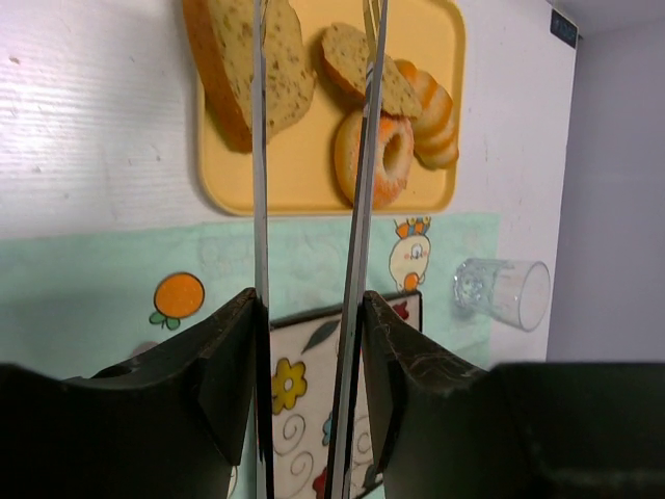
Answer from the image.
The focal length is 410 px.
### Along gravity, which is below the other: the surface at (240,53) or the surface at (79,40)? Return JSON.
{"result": "surface at (79,40)"}

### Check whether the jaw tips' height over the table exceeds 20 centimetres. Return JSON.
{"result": false}

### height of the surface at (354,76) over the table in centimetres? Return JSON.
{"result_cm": 3.4}

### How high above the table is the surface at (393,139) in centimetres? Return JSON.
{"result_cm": 3.0}

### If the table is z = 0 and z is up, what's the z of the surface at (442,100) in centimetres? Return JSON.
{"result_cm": 4.1}

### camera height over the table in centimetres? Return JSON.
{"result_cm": 27.6}

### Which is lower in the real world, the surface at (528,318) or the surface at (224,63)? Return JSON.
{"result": "surface at (224,63)"}

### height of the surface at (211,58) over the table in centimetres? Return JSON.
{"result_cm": 3.1}

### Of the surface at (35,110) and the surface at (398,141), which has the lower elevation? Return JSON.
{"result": "surface at (35,110)"}

